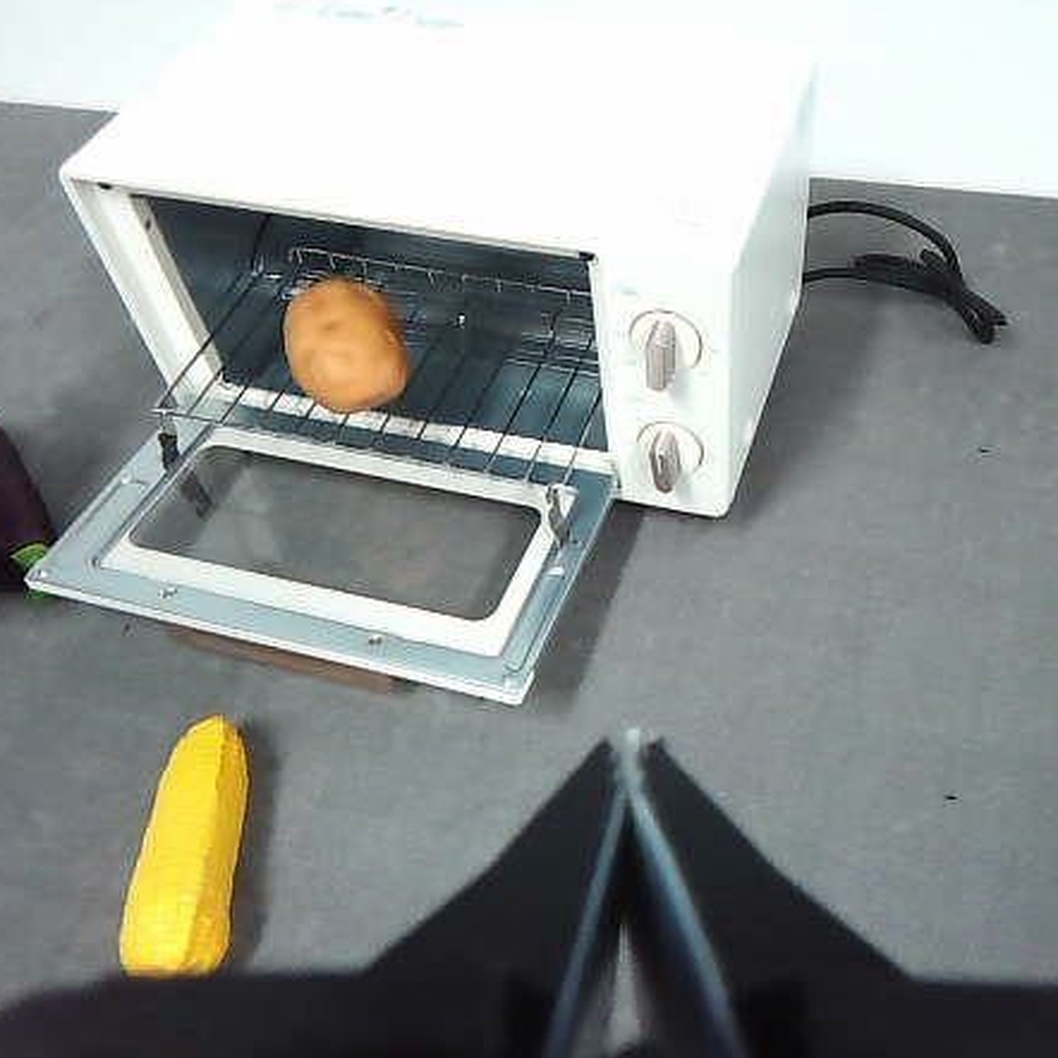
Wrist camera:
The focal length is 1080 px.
How wide must the gripper open to fit around the potato in inches? Leave out the unit.
Answer:
2.4
